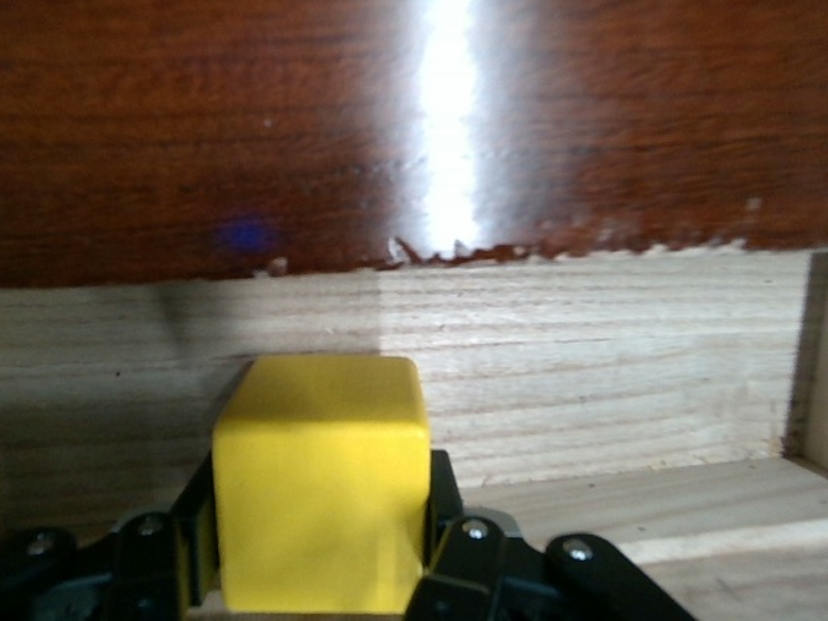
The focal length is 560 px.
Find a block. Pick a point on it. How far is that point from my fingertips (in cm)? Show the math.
Where the fingertips would meet: pixel (332, 480), depth ≈ 16.4 cm
Block: pixel (322, 436), depth ≈ 12.7 cm
Forward = object depth - fingertip depth = 12.7 - 16.4 = -3.7 cm
Right of the fingertips ≈ 0.0 cm
Down from the fingertips ≈ -2.3 cm
Straight-line distance = sqrt(forward^2 + right^2 + down^2) = sqrt((-3.7)^2 + 0.0^2 + (-2.3)^2) = 4.4 cm
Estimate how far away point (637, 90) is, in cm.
10.1
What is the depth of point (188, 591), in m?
0.122
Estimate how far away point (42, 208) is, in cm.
8.8
